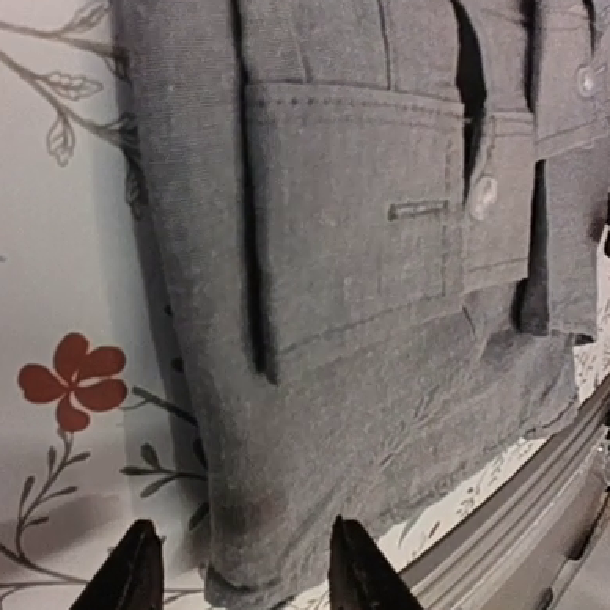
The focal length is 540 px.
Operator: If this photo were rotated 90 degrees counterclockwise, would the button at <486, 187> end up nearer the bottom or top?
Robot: top
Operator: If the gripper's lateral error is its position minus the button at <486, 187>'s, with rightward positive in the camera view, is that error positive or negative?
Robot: negative
